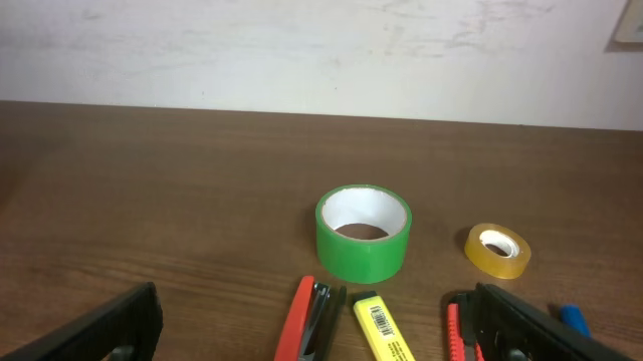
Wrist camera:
From the camera's perspective, should a hand pushing the yellow tape roll seen at (489, 236) sideways toward the gripper start on its right or left side?

right

Facing the camera, which way do I nudge the green-edged tape roll seen at (363, 261) so it gets nearer the yellow tape roll seen at (489, 236), my left or right?

left

